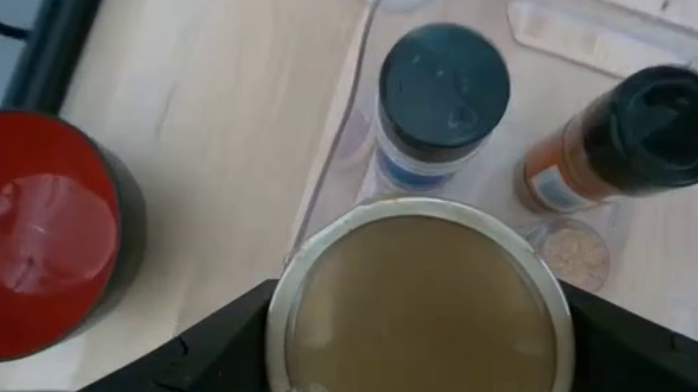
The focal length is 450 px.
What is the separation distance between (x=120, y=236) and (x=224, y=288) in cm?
7.4

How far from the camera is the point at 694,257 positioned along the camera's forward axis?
0.797 feet

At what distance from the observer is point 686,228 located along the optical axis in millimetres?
245

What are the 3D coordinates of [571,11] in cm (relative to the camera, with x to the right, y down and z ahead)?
(13.1, -10.8, 26.4)

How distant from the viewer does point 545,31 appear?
0.264 metres

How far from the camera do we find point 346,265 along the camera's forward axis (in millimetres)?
85

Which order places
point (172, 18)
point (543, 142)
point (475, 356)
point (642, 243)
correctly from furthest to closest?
1. point (172, 18)
2. point (642, 243)
3. point (543, 142)
4. point (475, 356)

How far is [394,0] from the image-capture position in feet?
0.888

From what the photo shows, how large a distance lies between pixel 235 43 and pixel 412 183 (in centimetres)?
14.4

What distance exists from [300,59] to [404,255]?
8.34 inches

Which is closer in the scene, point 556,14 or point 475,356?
point 475,356

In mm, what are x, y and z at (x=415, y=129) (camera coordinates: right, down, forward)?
(21, -21, 144)

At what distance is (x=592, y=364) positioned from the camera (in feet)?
0.253

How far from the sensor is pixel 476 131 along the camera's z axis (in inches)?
5.66

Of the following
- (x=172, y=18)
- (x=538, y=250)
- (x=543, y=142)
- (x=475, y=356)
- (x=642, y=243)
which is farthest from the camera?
(x=172, y=18)

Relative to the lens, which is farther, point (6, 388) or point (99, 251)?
point (6, 388)

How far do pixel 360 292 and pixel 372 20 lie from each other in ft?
0.732

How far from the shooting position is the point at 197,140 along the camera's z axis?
0.270 meters

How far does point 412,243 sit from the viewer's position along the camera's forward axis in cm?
8.4

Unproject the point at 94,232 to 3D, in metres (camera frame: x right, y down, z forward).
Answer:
(-0.131, 0.019, 0.235)

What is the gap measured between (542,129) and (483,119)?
0.132 meters

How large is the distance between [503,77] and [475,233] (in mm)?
82

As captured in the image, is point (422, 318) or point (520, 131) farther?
point (520, 131)
